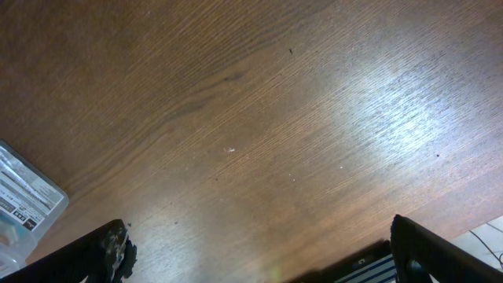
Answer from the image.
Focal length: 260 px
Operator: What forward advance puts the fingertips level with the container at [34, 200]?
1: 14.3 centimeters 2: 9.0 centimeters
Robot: 1
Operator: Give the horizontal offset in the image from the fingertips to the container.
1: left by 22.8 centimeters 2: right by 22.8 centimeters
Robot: 1
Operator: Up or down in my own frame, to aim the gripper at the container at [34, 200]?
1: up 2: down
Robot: 2
